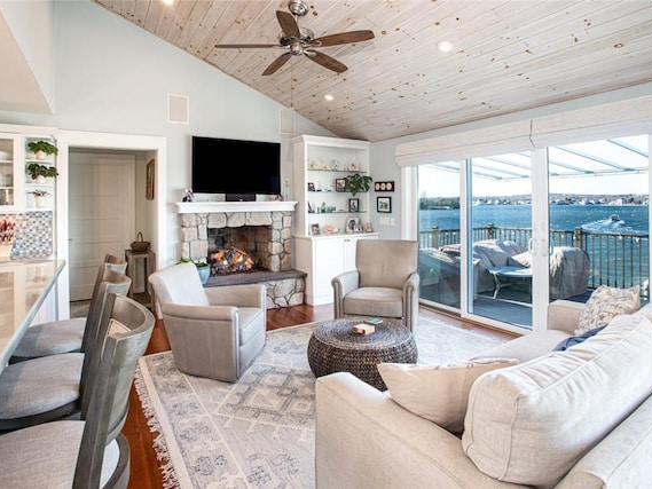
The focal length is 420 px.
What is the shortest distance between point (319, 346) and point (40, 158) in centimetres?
358

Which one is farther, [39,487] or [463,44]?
[463,44]

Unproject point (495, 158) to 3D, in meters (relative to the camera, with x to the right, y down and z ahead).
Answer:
(1.93, -0.98, 4.71)

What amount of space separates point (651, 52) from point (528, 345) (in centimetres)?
239

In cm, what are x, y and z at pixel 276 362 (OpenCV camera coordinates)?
(-43, 104, 365)

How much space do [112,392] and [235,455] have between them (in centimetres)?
149

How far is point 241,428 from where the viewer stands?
256cm

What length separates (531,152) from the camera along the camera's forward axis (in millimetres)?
4338

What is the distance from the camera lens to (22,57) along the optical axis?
273 cm

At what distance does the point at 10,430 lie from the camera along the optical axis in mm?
1434

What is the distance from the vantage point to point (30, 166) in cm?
426

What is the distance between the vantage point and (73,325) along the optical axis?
2328mm

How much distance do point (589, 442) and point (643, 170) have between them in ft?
11.2

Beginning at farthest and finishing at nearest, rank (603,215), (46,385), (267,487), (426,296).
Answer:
(426,296), (603,215), (267,487), (46,385)

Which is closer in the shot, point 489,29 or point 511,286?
point 489,29

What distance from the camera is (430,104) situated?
474cm

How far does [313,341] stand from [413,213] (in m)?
3.31

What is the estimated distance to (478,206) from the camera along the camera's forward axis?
5.00m

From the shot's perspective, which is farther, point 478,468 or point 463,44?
point 463,44

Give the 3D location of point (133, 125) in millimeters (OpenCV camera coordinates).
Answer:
(-2297, -1422, 4967)

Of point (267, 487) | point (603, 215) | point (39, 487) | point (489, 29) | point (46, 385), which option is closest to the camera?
point (39, 487)

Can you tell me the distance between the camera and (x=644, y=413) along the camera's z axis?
1.16 meters

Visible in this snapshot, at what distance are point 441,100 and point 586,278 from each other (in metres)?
2.37
